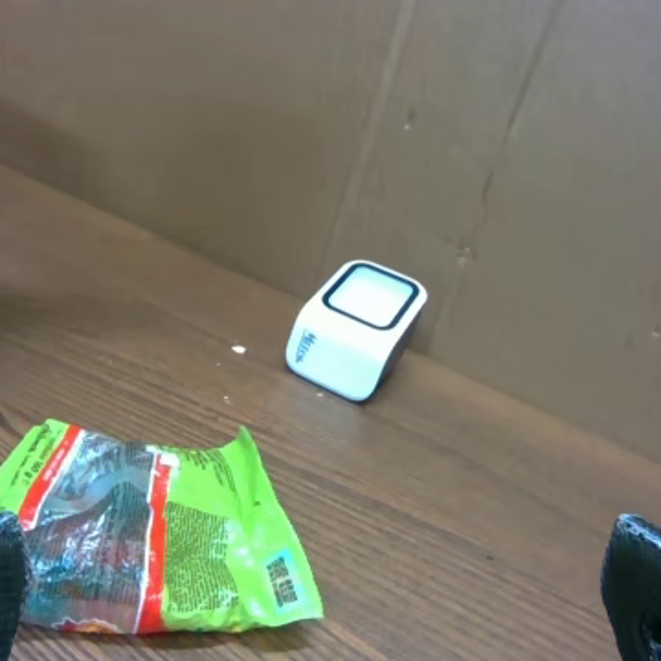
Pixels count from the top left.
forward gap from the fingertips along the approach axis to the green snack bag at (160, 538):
14.9 centimeters.
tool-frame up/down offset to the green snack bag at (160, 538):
Down 14.3 centimeters.
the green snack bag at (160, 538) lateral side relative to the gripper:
Left.
